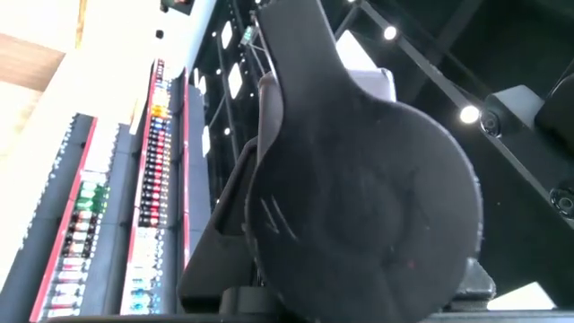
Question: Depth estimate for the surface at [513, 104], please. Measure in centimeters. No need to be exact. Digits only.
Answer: 18

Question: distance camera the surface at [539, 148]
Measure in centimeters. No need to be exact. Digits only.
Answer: 17

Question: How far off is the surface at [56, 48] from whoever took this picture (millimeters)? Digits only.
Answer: 732

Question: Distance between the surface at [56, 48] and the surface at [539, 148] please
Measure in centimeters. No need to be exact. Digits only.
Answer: 95

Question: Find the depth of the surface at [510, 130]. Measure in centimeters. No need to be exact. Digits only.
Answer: 18

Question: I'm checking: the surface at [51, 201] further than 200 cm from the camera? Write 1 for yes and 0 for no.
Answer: 0

